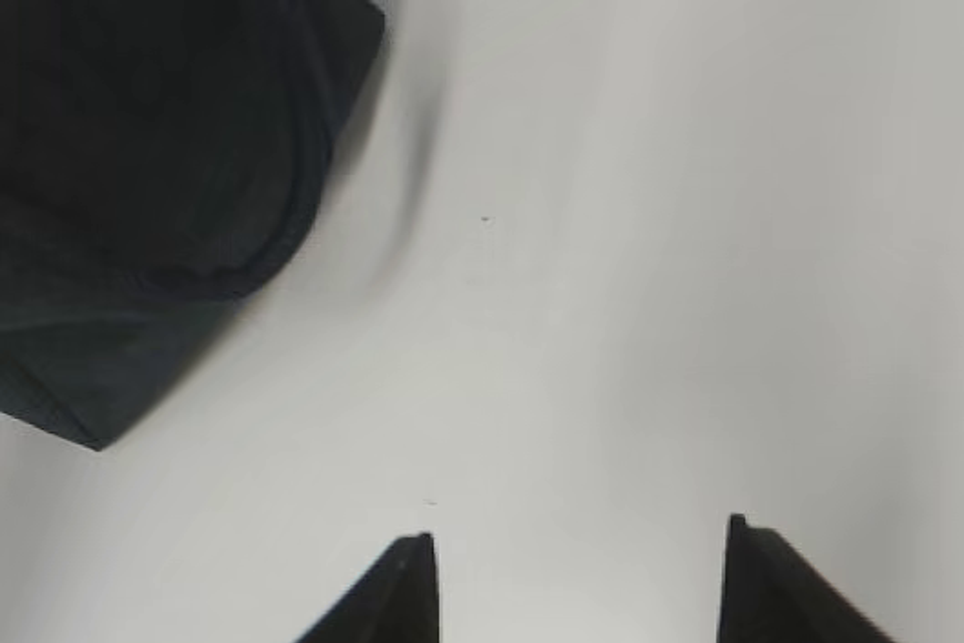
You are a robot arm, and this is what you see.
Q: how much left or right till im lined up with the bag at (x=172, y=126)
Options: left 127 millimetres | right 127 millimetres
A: left 127 millimetres
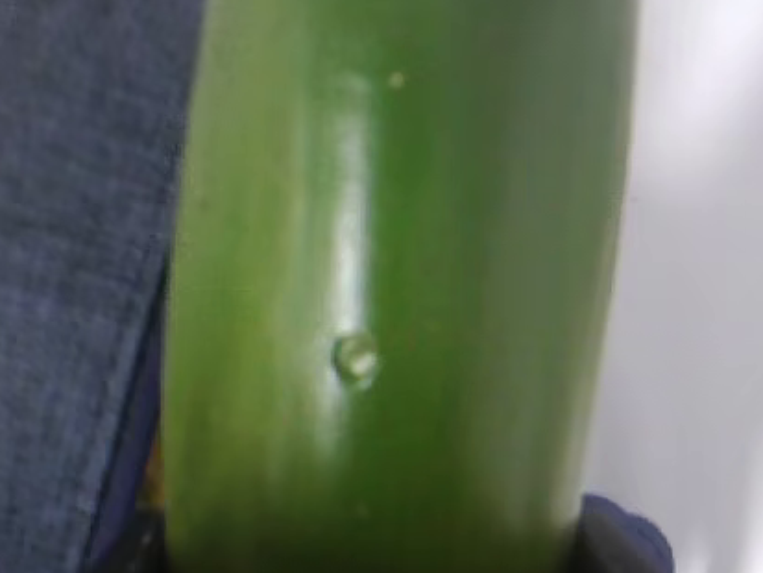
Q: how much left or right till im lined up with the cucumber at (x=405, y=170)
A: right 3 millimetres
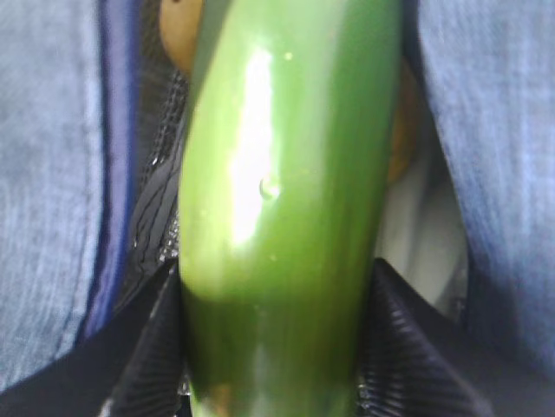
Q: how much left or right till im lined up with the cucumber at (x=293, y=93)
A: right 3 millimetres
